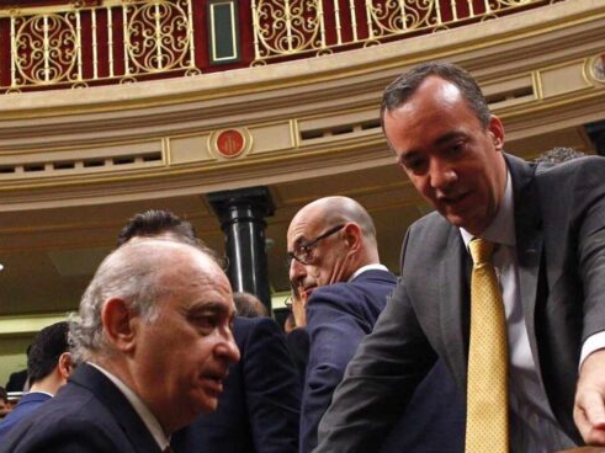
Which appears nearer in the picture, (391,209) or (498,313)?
(498,313)

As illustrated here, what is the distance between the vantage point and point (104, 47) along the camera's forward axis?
8.08 m

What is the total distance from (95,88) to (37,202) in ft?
3.09

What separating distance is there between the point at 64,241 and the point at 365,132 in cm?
265

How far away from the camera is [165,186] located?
7.73 m

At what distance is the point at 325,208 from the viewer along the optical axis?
2767mm

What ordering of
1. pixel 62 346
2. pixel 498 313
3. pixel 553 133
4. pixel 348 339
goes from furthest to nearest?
pixel 553 133 → pixel 62 346 → pixel 348 339 → pixel 498 313

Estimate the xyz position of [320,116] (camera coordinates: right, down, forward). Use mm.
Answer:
(133, -795, 7562)

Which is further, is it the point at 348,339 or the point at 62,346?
the point at 62,346

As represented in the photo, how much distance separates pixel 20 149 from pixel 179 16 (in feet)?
5.15

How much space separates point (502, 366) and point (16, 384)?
7.50 meters

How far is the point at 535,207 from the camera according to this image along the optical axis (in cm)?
160

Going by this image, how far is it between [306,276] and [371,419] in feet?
3.75

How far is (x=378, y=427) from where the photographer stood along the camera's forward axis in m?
1.68

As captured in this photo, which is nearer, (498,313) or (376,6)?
(498,313)

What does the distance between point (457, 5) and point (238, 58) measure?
1.66 metres

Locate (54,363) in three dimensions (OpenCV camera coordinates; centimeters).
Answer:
(-72, 40, 309)

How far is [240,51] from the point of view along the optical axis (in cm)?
789

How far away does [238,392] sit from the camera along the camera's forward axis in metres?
2.37

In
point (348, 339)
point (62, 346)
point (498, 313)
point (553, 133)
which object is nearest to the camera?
point (498, 313)

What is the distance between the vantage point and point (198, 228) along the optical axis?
8290 mm

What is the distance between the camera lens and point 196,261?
1.82 metres

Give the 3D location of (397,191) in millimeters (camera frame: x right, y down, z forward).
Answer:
(714, -264, 7883)
